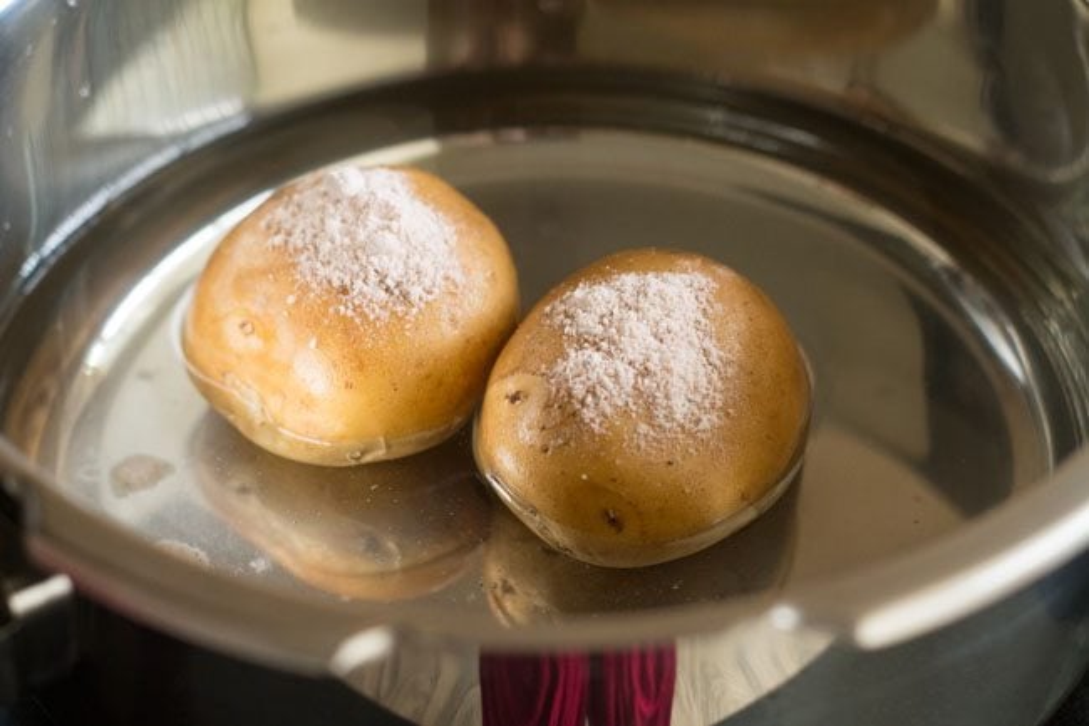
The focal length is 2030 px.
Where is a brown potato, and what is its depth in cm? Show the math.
Position in the image: (350, 321)
Endpoints: (193, 381), (508, 257)
Span in pixels = √((508 - 193)² + (381 - 257)²) = 339 px
True span ≈ 7.2 cm
Depth = focal length · true span / span in pixels = 2030 · 7.2 / 339 = 43.1 cm
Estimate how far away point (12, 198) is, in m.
0.48
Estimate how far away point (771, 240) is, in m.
0.51
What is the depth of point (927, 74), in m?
0.52
